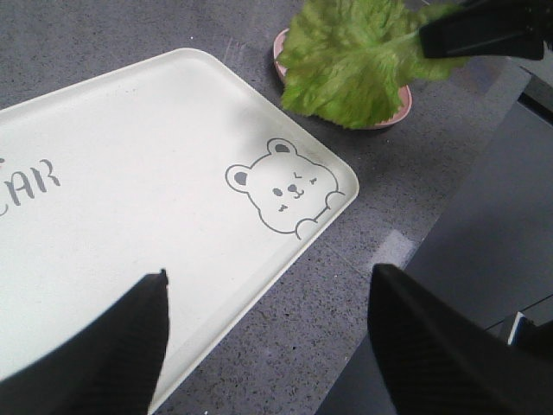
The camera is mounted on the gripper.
lens-to-tray seen at (154, 164) distance (centimetres): 39.5
the tray seen at (154, 164) side relative to gripper (left/right): left
